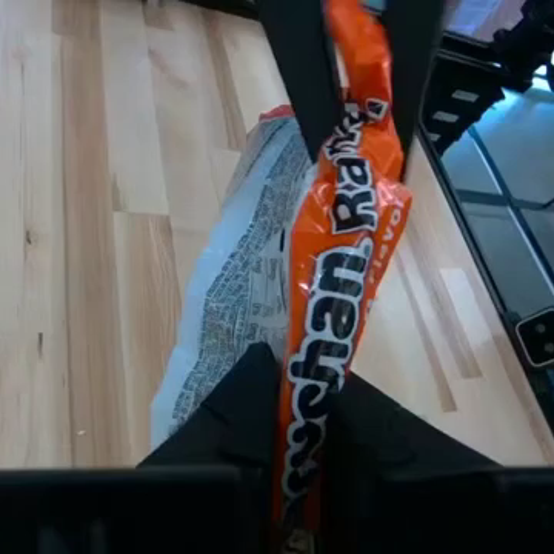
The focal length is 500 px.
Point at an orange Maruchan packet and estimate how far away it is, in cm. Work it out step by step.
Location: (348, 225)
Opposite edges: (287, 268), (378, 283)
Apparent size = √((378 − 287)² + (283 − 268)²) = 92 px
Actual size ≈ 1.6 cm
Distance = focal length × actual size / apparent size = 500 × 1.6 / 92 = 8.7 cm
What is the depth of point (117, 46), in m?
0.477
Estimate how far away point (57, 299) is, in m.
0.326
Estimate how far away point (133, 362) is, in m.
0.323
